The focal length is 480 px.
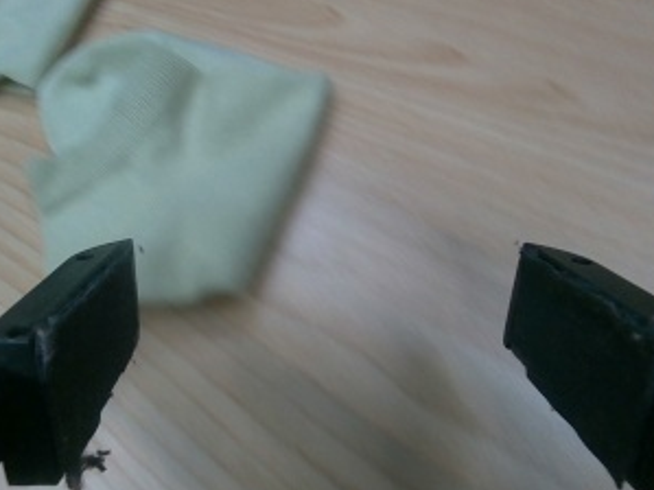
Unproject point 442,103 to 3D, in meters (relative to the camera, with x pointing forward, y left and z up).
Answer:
(0.167, -0.039, 0.048)

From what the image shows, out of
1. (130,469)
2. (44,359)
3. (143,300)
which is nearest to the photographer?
(44,359)

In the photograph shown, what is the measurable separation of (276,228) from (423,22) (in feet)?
0.335

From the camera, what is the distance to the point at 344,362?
0.128 meters

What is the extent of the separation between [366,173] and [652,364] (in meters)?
0.100

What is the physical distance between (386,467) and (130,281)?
7.5 cm

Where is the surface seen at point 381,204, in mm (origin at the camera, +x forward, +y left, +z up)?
(150, -16, 13)

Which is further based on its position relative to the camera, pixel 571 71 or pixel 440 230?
pixel 571 71

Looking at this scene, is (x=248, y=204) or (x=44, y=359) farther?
(x=248, y=204)

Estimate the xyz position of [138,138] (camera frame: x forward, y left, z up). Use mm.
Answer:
(163, 67, 38)

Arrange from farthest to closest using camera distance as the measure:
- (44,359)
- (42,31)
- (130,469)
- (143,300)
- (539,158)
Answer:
(42,31) > (539,158) > (143,300) > (130,469) > (44,359)

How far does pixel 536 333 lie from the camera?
91 millimetres

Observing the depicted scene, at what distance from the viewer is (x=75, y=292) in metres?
0.070

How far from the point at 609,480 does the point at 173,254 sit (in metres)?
0.126

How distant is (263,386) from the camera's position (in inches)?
4.92

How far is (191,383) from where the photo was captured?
0.125 m

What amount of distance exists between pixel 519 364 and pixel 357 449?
0.155ft

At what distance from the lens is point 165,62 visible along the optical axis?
0.588 feet

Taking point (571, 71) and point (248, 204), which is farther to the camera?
point (571, 71)

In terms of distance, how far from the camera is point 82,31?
0.618 ft

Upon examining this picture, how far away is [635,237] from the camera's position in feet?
0.475

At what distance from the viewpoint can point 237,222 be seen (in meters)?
0.147

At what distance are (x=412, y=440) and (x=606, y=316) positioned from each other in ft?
0.203
